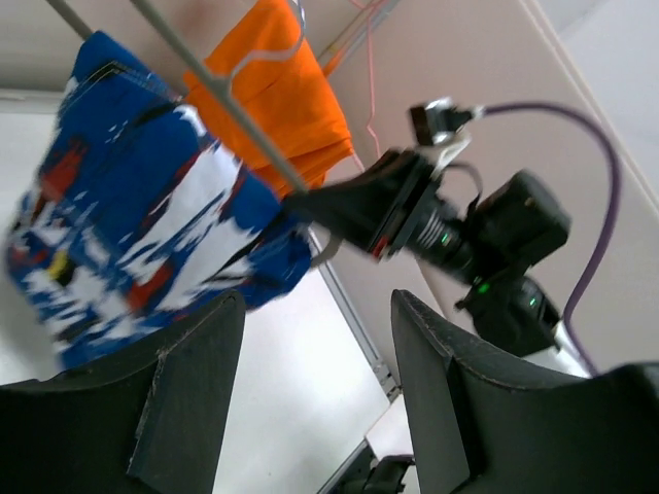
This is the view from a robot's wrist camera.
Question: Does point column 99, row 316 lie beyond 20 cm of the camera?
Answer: yep

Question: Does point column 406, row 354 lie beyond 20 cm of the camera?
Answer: nope

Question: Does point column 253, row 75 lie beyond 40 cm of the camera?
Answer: yep

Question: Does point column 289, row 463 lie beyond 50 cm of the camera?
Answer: yep

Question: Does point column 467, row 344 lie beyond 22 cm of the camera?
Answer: nope

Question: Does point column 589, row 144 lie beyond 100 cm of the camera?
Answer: nope

